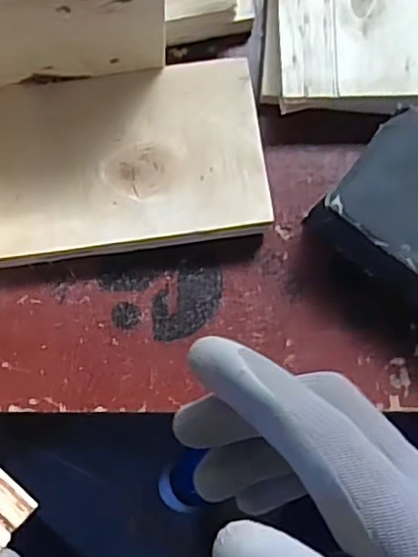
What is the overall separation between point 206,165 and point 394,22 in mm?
135

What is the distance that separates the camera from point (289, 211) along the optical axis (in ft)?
1.259

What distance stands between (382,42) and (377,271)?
13.0cm

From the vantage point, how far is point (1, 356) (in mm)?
338

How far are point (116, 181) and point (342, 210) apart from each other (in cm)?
12.4

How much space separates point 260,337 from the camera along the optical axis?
358mm

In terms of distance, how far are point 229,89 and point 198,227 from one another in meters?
0.086

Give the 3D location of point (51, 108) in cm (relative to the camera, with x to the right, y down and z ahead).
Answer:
(-9.4, -9.6, 37.1)

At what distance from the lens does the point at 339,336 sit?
363mm

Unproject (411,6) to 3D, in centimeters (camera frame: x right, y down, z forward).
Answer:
(11.1, -14.9, 40.2)

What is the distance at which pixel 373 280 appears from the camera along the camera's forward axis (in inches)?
14.75

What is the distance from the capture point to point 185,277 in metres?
0.363

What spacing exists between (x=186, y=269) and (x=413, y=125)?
142 mm

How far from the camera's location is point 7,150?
36.3 centimetres

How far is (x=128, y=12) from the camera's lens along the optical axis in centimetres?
34.1

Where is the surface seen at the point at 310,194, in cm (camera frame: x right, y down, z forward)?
(5.7, -4.6, 38.8)

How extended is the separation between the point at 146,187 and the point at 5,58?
102 millimetres

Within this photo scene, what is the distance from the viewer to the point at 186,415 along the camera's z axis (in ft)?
0.770
